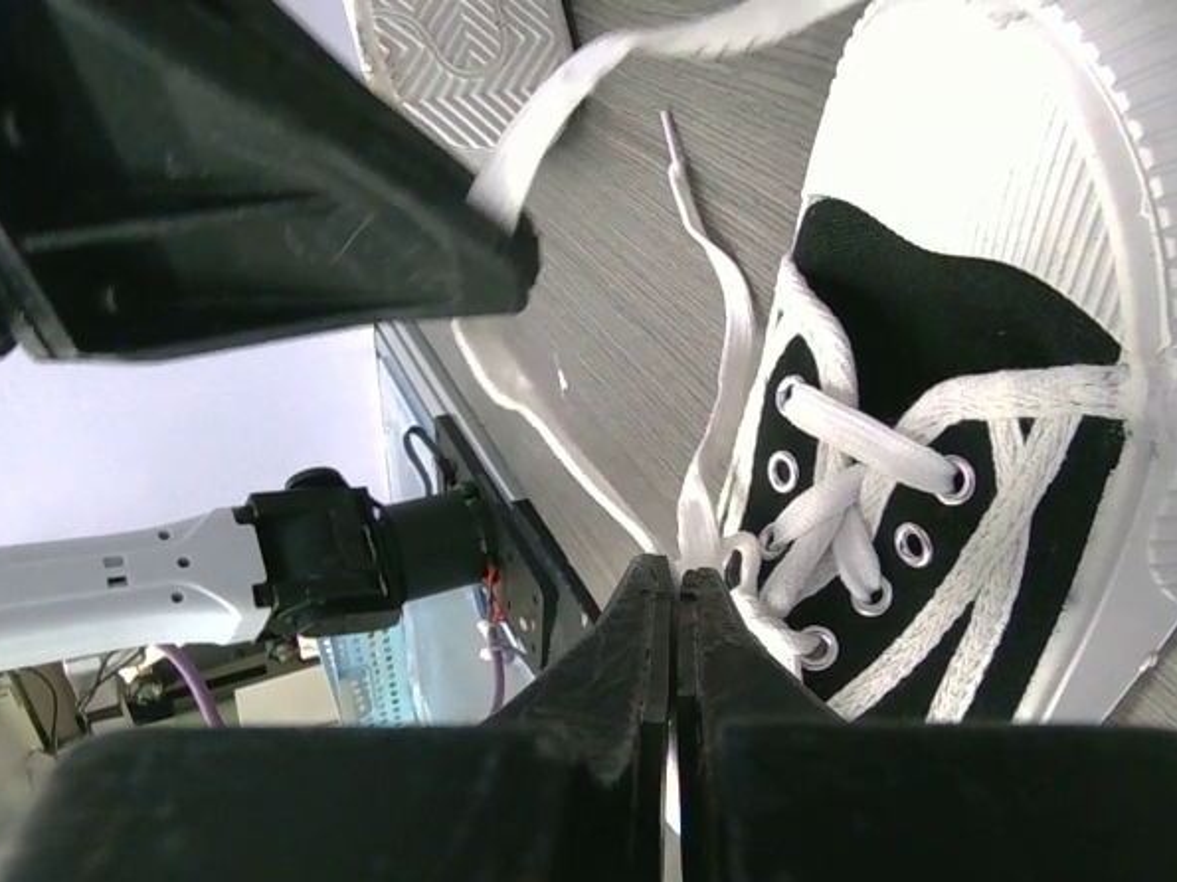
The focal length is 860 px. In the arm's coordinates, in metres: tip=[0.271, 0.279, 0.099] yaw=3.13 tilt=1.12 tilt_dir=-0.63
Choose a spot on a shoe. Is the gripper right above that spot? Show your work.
Shoe: at (1019, 400)
Going straight down, the gripper lands at: (825, 537)
Error right in the image ≈ 0.033 m
Error up in the image ≈ 0.033 m
Image right, in the arm's axes = (cos(yaw), sin(yaw)) = (cos(3.13), sin(3.13)) = (-1.000, 0.012)
Image up, in the arm's axes = (-sin(yaw), cos(yaw)) = (-0.012, -1.000)
Move = error right × image right + error up × image up = 0.033 × (-1.000, 0.012) + 0.033 × (-0.012, -1.000) = (-0.033, -0.033) m
New position = tip + move = (0.271, 0.279) + (-0.033, -0.033) = (0.238, 0.246) m
Distance to move = √((-0.033)² + (-0.033)²) = 0.047 m
Lined up (within 0.02 m)? 0.047 ≥ 0.02, so no
